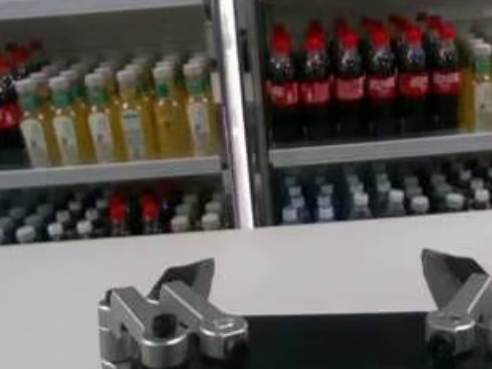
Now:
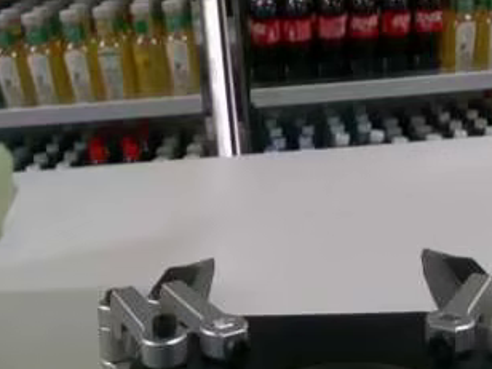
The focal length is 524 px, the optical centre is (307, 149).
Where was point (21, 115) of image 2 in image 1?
[45, 175]
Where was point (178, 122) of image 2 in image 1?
[197, 180]
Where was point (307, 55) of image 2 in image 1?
[325, 115]
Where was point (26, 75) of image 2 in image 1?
[51, 137]
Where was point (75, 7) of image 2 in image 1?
[100, 71]
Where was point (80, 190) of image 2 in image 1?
[92, 267]
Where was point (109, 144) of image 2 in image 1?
[129, 202]
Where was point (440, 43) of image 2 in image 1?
[458, 103]
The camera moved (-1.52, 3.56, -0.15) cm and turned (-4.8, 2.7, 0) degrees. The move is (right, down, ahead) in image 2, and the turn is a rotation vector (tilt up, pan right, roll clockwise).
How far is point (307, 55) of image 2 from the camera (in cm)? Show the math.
In image 1: (325, 115)
Lens distortion: small
Corrected for the turn = (325, 115) rotated by (4.8, -2.7, 0) degrees = (300, 71)
Shift in y = 71 − 55 = 16 px
Pixels from centre = 71 − 149 = -78 px
Depth = (focal length × move down − pixels from centre × move ahead) / shift = (524 × 3.56 − (-78) × (-0.15)) / 16 = (1865.44 − 11.7) / 16 = 1853.74 / 16 = 115.9 cm
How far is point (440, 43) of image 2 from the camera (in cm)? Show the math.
In image 1: (458, 103)
Lens distortion: small
Corrected for the turn = (458, 103) rotated by (4.8, -2.7, 0) degrees = (433, 59)
Shift in y = 59 − 43 = 16 px
Pixels from centre = 59 − 149 = -90 px
Depth = (focal length × move down − pixels from centre × move ahead) / shift = (524 × 3.56 − (-90) × (-0.15)) / 16 = (1865.44 − 13.5) / 16 = 1851.94 / 16 = 115.7 cm
